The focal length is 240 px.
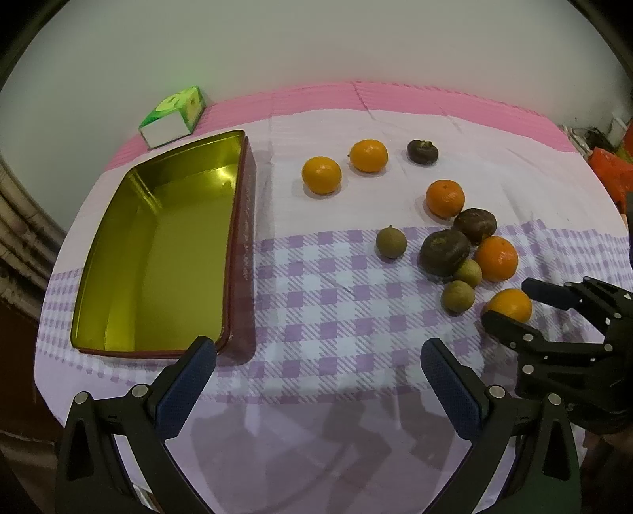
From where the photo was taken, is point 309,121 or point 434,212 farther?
point 309,121

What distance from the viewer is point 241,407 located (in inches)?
5.72

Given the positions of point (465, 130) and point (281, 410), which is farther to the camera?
point (465, 130)

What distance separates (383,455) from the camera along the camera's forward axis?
0.122 metres

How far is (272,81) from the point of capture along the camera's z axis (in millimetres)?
378

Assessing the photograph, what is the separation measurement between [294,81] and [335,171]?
1.110 feet

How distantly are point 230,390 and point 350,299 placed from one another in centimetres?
11.2

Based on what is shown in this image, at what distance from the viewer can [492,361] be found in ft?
0.470

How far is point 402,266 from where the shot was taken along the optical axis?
18.9 cm

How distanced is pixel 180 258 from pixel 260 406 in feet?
0.506

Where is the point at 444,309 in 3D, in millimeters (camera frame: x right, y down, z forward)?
(98, 32, 168)

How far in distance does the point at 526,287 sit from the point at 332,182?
0.205 meters

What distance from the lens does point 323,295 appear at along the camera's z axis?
0.598ft

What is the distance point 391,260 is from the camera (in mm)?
192

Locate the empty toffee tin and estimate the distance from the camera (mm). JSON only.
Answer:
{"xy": [158, 245], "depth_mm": 220}

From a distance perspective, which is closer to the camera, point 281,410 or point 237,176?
point 281,410

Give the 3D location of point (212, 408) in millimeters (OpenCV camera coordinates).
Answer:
(-77, 103, 145)

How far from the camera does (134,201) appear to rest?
0.799ft
